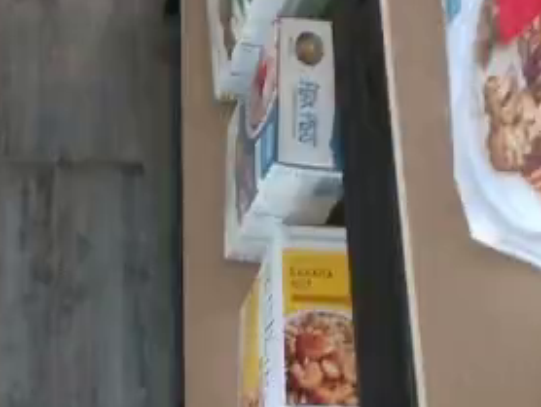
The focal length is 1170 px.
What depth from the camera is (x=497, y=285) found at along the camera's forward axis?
342mm

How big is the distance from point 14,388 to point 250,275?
0.752 ft

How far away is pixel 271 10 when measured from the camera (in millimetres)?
929

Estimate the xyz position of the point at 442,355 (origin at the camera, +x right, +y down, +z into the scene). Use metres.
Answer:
(0.048, 0.042, 0.330)

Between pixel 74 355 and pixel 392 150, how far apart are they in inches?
28.84

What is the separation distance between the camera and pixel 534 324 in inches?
13.33

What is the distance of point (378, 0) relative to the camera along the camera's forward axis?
38.3 cm

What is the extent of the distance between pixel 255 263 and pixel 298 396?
26.4 centimetres

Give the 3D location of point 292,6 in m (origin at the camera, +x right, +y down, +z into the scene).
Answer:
(0.018, -0.154, 0.920)

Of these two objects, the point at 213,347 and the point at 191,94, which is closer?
the point at 213,347

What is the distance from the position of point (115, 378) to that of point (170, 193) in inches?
7.46

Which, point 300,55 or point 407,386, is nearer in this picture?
point 407,386

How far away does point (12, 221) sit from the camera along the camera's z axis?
3.575 ft

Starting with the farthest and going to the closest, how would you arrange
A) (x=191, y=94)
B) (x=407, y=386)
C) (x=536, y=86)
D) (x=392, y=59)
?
(x=191, y=94) → (x=392, y=59) → (x=407, y=386) → (x=536, y=86)

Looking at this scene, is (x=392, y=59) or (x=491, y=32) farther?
(x=392, y=59)

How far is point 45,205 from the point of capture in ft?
3.61

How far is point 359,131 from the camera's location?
0.40 metres

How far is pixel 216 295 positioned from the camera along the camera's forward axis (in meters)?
1.02

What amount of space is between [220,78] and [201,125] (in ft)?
0.20

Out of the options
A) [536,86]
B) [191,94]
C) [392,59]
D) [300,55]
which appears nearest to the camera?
[536,86]

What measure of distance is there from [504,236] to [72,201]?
2.672ft

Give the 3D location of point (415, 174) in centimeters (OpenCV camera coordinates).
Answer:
(4.3, -0.9, 35.2)

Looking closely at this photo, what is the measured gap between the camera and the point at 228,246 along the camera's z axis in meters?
1.01
